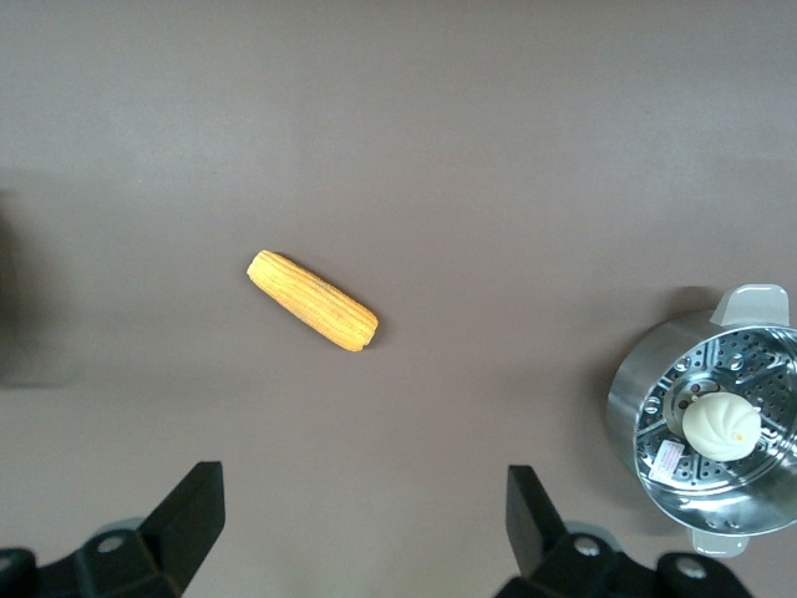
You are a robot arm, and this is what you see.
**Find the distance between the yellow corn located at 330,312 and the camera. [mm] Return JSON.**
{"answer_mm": 523}

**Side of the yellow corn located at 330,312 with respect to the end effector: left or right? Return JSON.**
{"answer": "left"}

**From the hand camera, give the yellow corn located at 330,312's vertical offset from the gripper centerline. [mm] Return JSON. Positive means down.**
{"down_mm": -6}

